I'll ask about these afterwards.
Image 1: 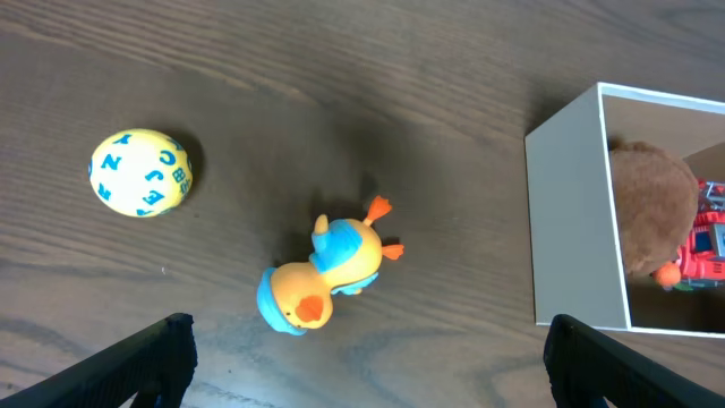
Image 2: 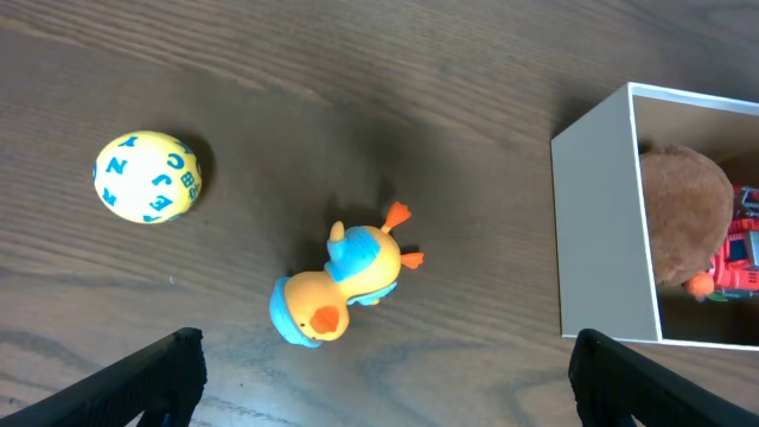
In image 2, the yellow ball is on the left.
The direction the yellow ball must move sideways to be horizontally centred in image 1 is right.
